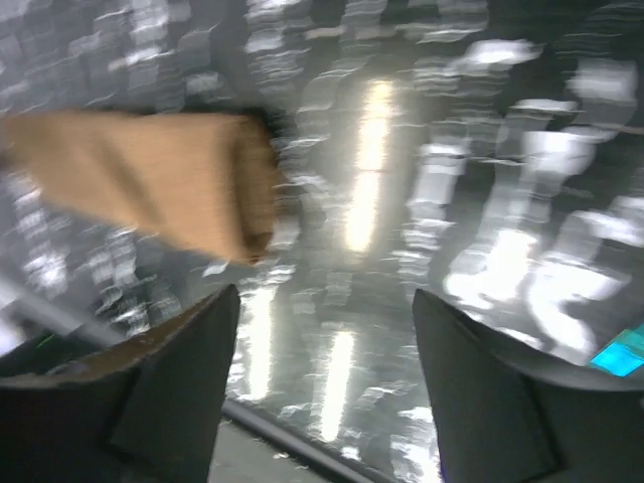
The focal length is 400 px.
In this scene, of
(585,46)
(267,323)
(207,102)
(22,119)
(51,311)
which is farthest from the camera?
(51,311)

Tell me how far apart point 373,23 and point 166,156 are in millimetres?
145

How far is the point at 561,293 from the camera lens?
0.187 m

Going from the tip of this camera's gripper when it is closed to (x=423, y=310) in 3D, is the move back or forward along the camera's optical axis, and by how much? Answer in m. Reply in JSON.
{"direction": "back", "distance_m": 0.020}

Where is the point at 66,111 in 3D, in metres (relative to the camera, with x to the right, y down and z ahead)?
(-0.209, -0.109, 0.314)

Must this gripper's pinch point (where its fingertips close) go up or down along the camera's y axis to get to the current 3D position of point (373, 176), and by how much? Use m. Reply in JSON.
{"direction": "up", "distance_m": 0.056}

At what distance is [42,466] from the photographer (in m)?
0.053

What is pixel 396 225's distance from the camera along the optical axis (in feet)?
0.706

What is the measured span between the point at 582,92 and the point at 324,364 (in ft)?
0.720

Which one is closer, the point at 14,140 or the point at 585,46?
the point at 585,46

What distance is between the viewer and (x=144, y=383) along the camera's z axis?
0.074m

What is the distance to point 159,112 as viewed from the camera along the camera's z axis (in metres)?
0.267

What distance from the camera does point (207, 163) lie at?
0.744 ft

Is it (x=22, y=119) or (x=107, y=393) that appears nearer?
(x=107, y=393)

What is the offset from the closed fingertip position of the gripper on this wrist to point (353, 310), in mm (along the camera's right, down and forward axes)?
(19, 22, 102)

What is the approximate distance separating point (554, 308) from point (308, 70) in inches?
6.81

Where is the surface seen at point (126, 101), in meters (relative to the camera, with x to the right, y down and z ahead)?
(-0.142, -0.103, 0.278)

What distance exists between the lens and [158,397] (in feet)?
0.263

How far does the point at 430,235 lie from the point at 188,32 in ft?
0.605

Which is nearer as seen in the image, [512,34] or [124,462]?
[124,462]

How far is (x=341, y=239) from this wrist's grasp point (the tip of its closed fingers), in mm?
90

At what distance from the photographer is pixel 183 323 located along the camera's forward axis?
104mm

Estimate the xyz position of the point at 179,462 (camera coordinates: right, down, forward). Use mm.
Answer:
(-34, 51, 91)

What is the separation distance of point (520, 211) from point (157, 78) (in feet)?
0.769

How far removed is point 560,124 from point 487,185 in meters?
0.039

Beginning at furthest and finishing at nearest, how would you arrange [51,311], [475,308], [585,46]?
[51,311]
[475,308]
[585,46]

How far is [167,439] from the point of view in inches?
3.34
